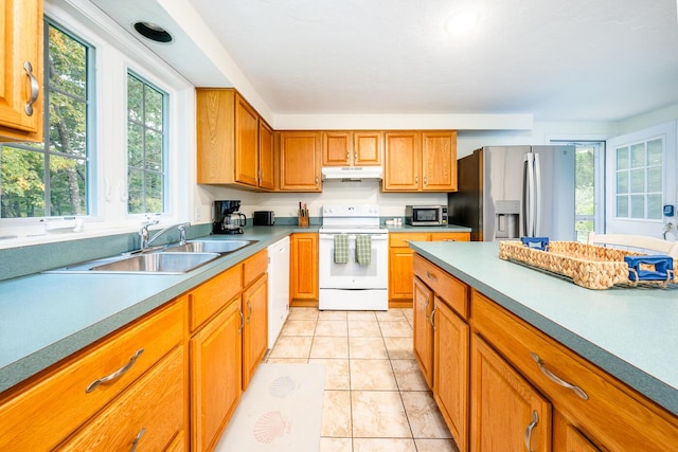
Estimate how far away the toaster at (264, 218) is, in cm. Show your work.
Edge pixels: (252, 218), (274, 218)
Actual size: about 26.5 cm
Size in the image = 274 - 252 = 22 px
Focal length: about 280 px
Distance = focal length * actual size / size in the image = 280 * 26.5 / 22 = 337.3 cm
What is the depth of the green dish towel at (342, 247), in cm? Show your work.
Edge pixels: (341, 233), (341, 264)
Actual size: about 31.7 cm
Size in the image = 264 - 233 = 31 px
Distance = focal length * actual size / size in the image = 280 * 31.7 / 31 = 286.3 cm
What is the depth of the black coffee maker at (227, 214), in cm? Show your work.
Edge pixels: (229, 200), (229, 234)
Actual size: about 29.9 cm
Size in the image = 234 - 200 = 34 px
Distance = focal length * actual size / size in the image = 280 * 29.9 / 34 = 246.2 cm
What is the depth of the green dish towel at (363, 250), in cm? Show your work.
Edge pixels: (363, 234), (363, 266)
Actual size: about 33.7 cm
Size in the image = 266 - 234 = 32 px
Distance = focal length * actual size / size in the image = 280 * 33.7 / 32 = 294.9 cm
